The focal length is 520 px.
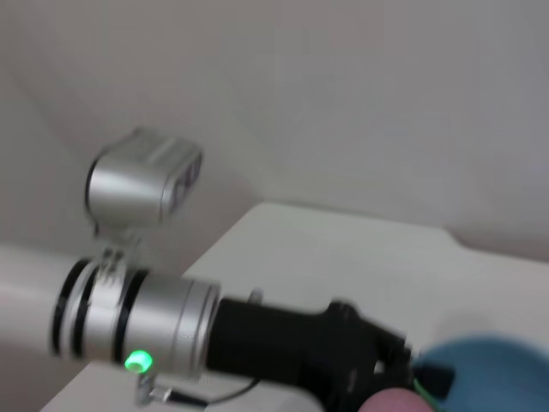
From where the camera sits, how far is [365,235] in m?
0.66

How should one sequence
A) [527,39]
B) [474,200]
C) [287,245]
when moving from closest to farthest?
[527,39], [474,200], [287,245]

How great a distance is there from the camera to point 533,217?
48.2 centimetres

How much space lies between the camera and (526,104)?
1.321ft

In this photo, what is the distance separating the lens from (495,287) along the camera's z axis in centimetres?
50.3

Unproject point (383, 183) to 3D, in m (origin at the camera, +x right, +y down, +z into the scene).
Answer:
(0.118, -0.027, 0.590)

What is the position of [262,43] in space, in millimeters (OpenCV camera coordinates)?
(-19, -175, 557)

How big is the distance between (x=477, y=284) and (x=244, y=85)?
0.34 m

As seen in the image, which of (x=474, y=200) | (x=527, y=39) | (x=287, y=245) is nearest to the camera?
(x=527, y=39)

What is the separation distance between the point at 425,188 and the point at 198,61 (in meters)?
0.32

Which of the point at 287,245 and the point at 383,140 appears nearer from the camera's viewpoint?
the point at 383,140

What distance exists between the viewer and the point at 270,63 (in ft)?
1.87

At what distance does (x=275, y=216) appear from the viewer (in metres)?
0.81

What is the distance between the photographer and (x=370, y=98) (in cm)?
50.7

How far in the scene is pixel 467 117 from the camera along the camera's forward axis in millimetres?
447

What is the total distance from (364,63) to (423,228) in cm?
22.3

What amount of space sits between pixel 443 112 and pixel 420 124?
0.03m

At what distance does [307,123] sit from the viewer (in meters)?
0.60

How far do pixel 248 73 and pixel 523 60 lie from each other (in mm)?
314

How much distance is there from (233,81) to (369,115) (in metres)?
0.19

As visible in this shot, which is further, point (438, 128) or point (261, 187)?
point (261, 187)

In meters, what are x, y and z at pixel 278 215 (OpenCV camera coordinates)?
(-0.003, 0.012, 0.807)
